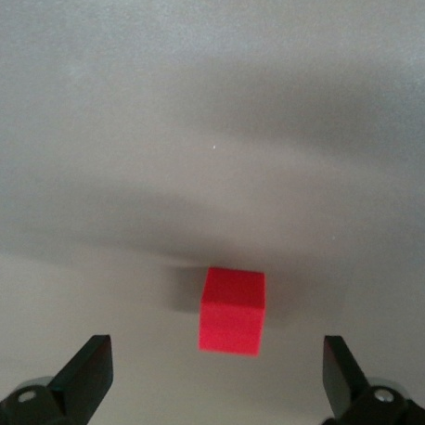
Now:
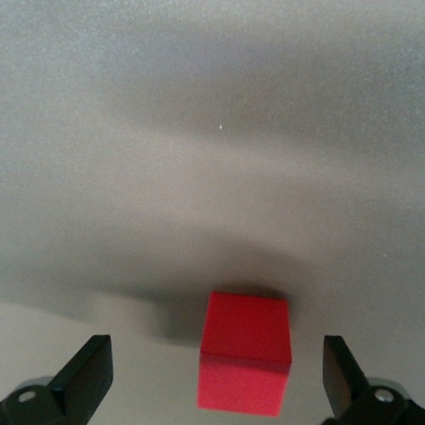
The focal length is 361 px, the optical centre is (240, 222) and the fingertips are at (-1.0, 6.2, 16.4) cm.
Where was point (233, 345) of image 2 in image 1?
[226, 299]
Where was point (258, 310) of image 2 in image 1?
[244, 278]
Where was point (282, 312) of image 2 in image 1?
[261, 280]
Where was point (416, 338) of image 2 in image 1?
[363, 306]
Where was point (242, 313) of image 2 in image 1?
[233, 280]
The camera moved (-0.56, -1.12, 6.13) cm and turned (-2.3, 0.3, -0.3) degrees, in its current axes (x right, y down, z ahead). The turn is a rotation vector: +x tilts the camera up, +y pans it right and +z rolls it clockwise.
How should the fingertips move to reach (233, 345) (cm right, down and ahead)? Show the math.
Same point in image 1: (226, 299)
Lens distortion: small
Without the rotation = (226, 299) rotated by (2.3, -0.3, 0.3) degrees = (224, 284)
Parallax in y = 284 − 345 = -61 px
Pixels from centre = 284 − 222 = 62 px
Depth = (focal length × move down − pixels from centre × move ahead) / parallax = (361 × (-1.12) − 62 × 6.13) / (-61) = (-404.32 − 380.06) / (-61) = -784.38 / (-61) = 12.9 cm
Right of the camera = (x − centre x) × depth / focal length = (233 − 240) × 12.9 / 361 = -0.3 cm
Down from the camera = (y − centre y) × depth / focal length = (345 − 222) × 12.9 / 361 = 4.4 cm
Offset = (right, down, depth) − fingertips = (-0.3, 4.4, 12.9) − (-1.0, 6.2, 16.4) = (0.7, -1.8, -3.5) cm
Between the fingers? no
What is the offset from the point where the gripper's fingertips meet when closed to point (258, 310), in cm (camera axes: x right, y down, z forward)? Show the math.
Same point in image 1: (244, 278)
Lens distortion: small
Without the rotation = (244, 278) rotated by (2.3, -0.3, 0.3) degrees = (242, 263)
Parallax in y = 263 − 310 = -47 px
Pixels from centre = 263 − 222 = 41 px
Depth = (focal length × move down − pixels from centre × move ahead) / parallax = (361 × (-1.12) − 41 × 6.13) / (-47) = (-404.32 − 251.33) / (-47) = -655.65 / (-47) = 13.9 cm
Right of the camera = (x − centre x) × depth / focal length = (258 − 240) × 13.9 / 361 = 0.7 cm
Down from the camera = (y − centre y) × depth / focal length = (310 − 222) × 13.9 / 361 = 3.4 cm
Offset = (right, down, depth) − fingertips = (0.7, 3.4, 13.9) − (-1.0, 6.2, 16.4) = (1.7, -2.8, -2.5) cm
Between the fingers? no
